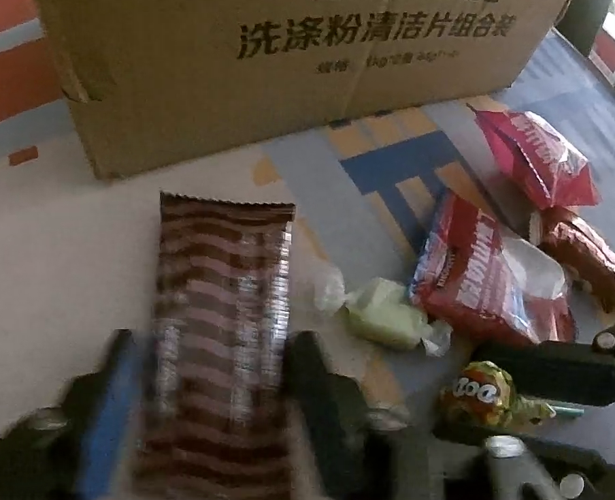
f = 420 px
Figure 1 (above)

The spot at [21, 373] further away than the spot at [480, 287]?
No
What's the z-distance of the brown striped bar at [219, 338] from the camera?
117mm
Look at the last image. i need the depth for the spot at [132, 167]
137mm
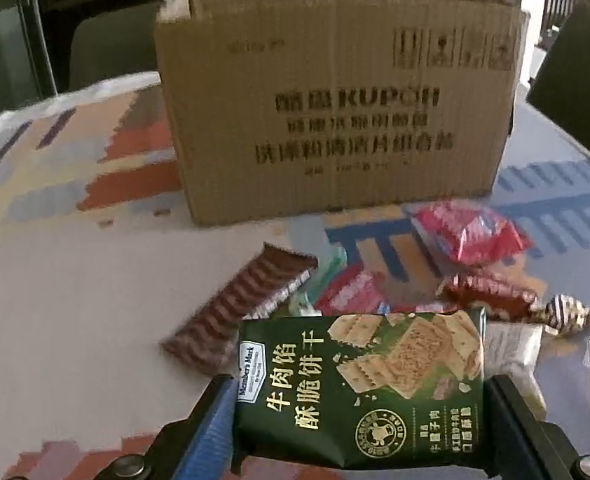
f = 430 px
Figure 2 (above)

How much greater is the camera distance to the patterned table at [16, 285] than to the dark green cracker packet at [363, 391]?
173mm
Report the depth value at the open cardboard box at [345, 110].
257mm
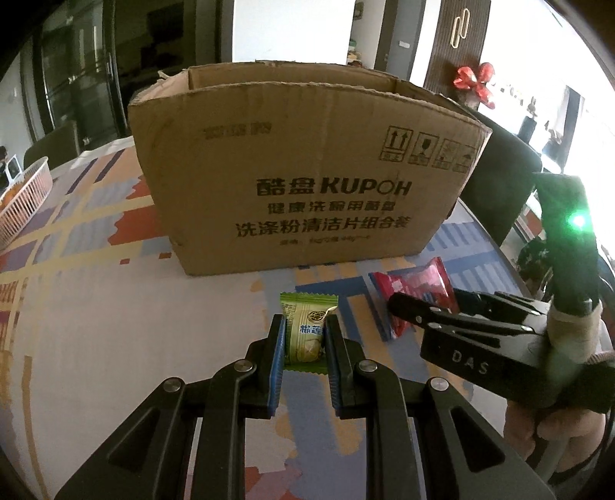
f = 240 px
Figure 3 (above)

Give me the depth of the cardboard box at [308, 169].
125mm
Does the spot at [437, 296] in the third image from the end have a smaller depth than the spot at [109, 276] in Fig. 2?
Yes
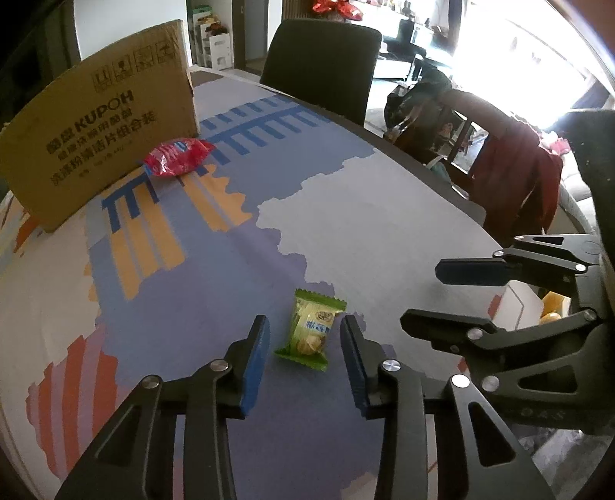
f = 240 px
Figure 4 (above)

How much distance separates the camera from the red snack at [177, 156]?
173mm
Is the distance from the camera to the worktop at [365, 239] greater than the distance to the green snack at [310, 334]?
Yes
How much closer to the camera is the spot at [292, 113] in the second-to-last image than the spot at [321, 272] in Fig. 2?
167mm
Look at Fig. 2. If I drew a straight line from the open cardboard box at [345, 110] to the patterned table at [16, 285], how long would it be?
273mm
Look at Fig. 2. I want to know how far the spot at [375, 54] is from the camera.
233mm
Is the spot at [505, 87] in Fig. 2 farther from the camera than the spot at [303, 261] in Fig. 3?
Yes
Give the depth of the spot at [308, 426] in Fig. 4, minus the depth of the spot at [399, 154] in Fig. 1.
-68mm
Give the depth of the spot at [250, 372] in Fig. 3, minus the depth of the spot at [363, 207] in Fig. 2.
-241mm
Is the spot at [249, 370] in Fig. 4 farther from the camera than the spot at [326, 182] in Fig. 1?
No
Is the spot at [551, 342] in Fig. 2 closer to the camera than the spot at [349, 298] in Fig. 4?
No
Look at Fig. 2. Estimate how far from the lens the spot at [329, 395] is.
111mm
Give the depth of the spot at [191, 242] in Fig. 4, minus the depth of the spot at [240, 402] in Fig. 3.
102mm
